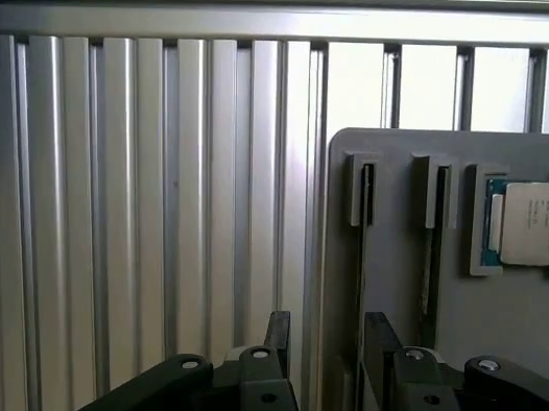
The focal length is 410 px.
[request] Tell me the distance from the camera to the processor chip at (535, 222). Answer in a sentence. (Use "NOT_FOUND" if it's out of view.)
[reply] The processor chip at (535, 222) sits 0.200 m from the camera.
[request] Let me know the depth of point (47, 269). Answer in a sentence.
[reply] The picture puts point (47, 269) at a depth of 0.240 m.
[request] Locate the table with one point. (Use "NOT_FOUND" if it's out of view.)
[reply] (121, 222)
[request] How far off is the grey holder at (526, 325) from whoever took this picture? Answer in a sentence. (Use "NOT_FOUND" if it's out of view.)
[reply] The grey holder at (526, 325) lies at roughly 0.218 m from the camera.
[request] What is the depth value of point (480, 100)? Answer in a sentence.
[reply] The depth of point (480, 100) is 0.220 m.
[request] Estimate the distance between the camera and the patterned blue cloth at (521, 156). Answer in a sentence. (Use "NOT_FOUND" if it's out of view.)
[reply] NOT_FOUND
